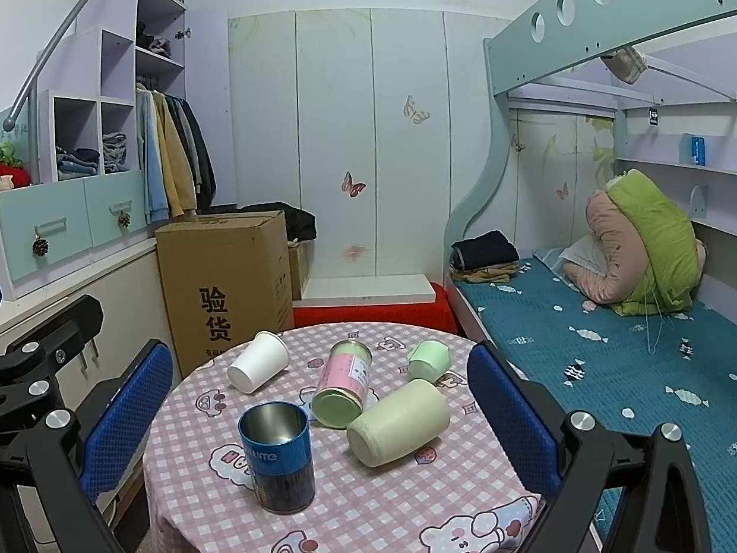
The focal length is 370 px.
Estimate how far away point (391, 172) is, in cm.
183.7
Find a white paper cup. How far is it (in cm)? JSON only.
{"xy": [266, 356], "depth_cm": 54.0}
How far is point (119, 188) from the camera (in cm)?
121.7
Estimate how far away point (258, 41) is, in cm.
174.5
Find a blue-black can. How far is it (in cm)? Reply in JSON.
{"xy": [276, 442], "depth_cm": 30.1}
